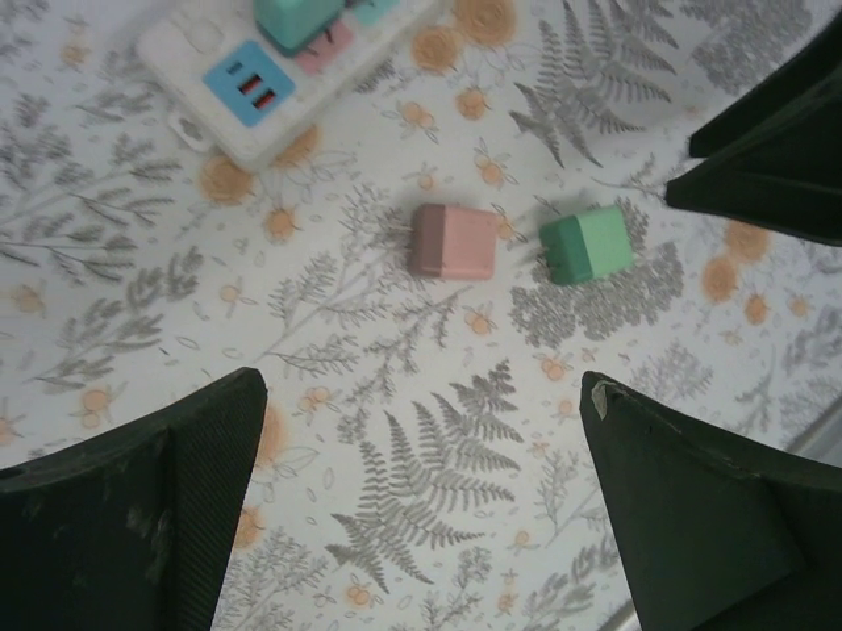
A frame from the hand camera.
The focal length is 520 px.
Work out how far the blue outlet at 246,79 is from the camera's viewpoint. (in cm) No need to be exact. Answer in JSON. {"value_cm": 26}
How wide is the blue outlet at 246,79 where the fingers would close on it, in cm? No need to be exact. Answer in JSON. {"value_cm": 3}
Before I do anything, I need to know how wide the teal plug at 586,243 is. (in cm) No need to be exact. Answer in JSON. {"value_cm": 5}
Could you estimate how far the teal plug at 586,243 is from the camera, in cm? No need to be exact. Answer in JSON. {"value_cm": 31}
